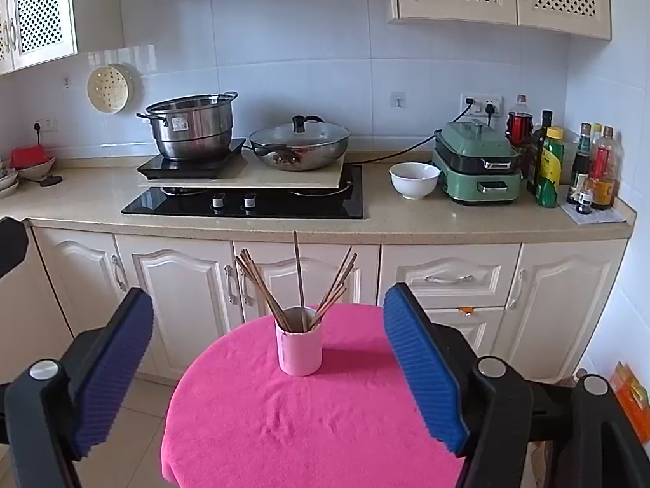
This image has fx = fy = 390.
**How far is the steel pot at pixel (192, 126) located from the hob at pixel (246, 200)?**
29.7cm

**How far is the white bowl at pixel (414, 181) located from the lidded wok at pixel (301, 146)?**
34.7cm

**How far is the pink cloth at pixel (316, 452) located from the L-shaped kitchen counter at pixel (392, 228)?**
62.7cm

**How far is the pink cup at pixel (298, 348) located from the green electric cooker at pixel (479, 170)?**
72.8cm

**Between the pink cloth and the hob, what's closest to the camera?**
the pink cloth

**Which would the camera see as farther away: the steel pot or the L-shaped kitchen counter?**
the steel pot

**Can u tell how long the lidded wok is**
31.5cm

